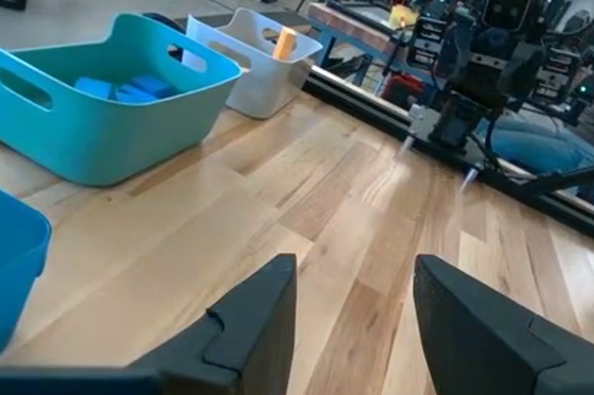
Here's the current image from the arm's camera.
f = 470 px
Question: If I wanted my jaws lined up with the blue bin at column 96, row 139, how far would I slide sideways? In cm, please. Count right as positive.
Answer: -16.0

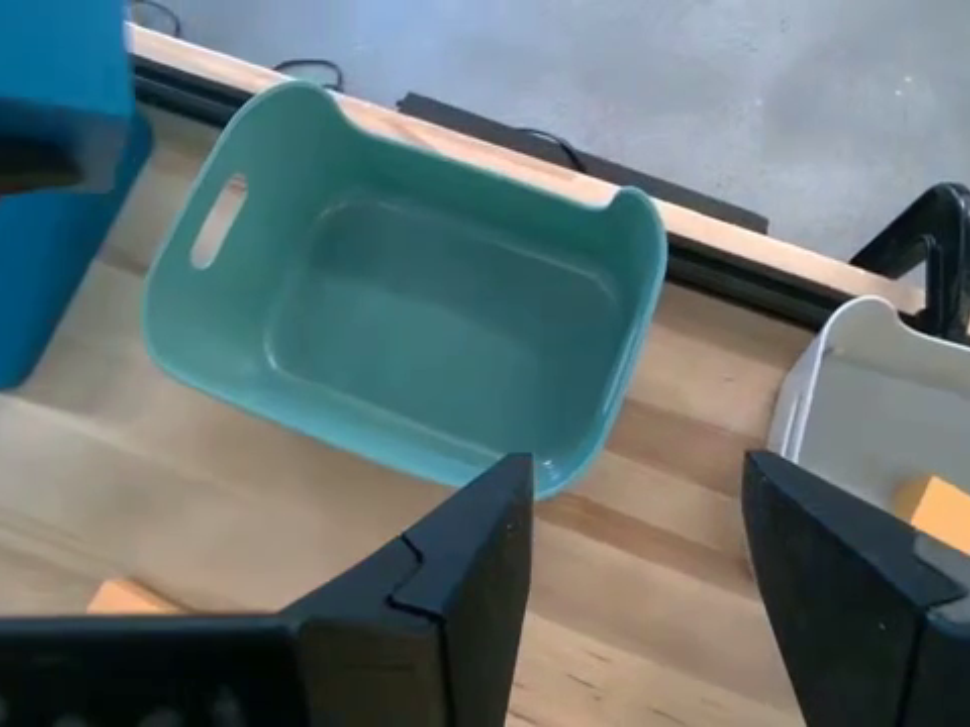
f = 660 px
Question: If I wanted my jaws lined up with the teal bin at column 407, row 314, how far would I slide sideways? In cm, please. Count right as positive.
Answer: -10.8

